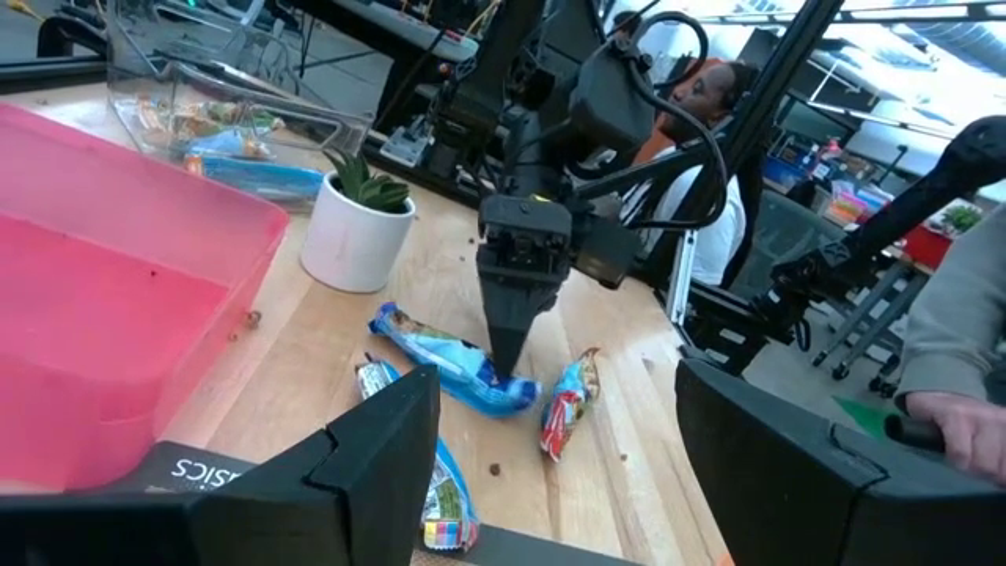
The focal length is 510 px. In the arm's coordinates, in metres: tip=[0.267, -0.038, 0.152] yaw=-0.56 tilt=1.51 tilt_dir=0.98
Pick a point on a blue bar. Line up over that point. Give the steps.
Blue bar: at (453, 360)
Going straight down, the gripper lands: below the picture
Offset right in the picture: about 0.011 m
Offset up in the picture: about 0.214 m
Picture right, in the arm's axes = (cos(yaw), sin(yaw)) = (cos(-0.56), sin(-0.56)) = (0.847, -0.531)
Picture up, in the arm's axes = (-sin(yaw), cos(yaw)) = (0.531, 0.847)
Move = offset right * picture right + offset up * picture up = 0.011 * (0.847, -0.531) + 0.214 * (0.531, 0.847) = (0.123, 0.175) m
Goal = tip + move = (0.267, -0.038) + (0.123, 0.175) = (0.390, 0.137) m
Distance to move = sqrt(0.123^2 + 0.175^2) = 0.214 m
Lined up before moving (within 0.02 m)? 0.214 >= 0.02, so no
